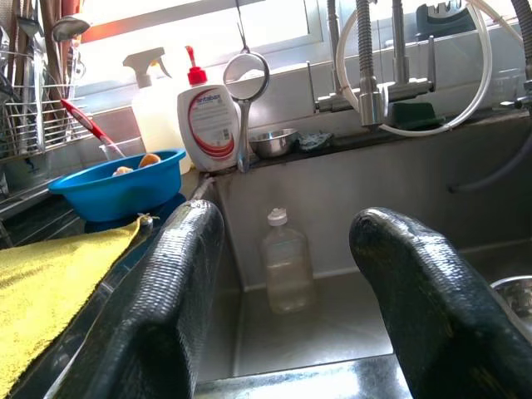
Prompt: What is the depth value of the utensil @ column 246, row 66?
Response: It's about 54.2cm away.

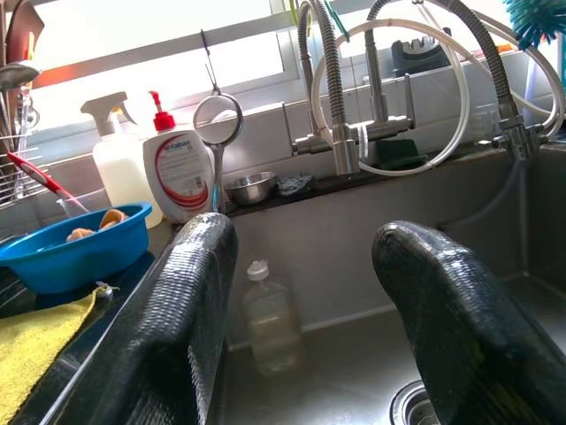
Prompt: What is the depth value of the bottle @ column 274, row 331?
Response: It's about 50.5cm away.

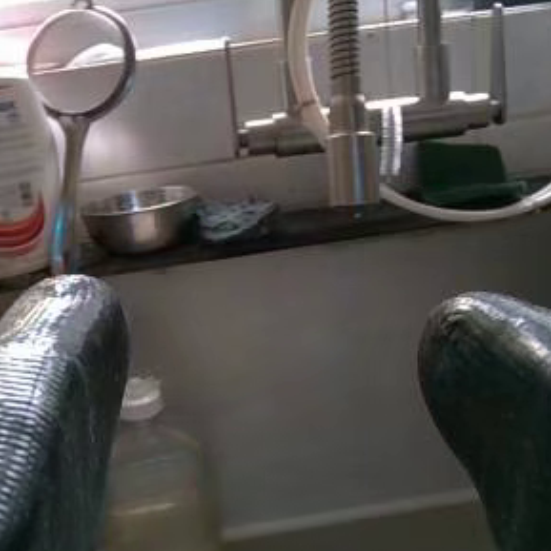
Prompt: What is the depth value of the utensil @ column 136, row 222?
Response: It's about 51.1cm away.

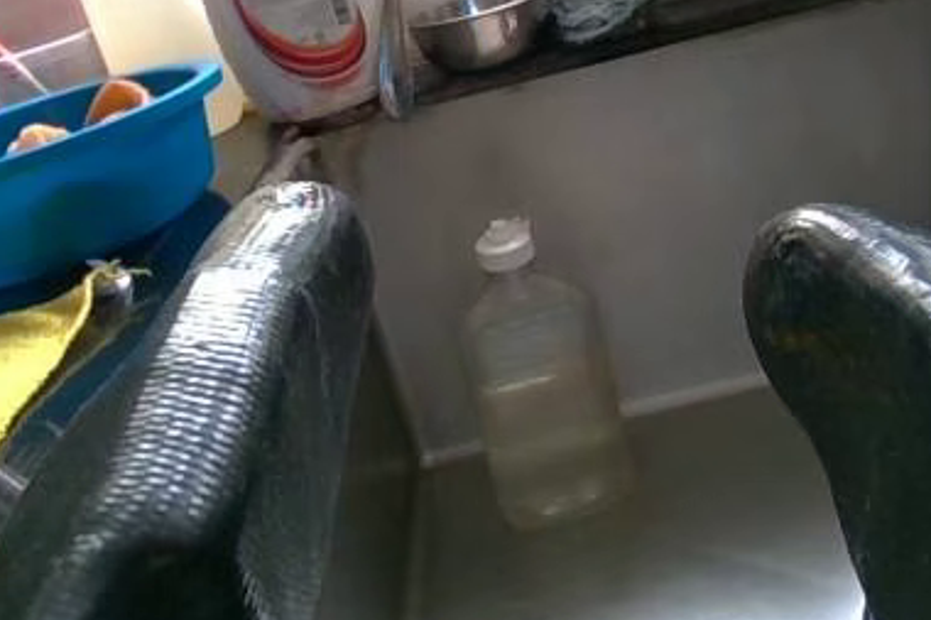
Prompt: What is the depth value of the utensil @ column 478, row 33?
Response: It's about 53.1cm away.

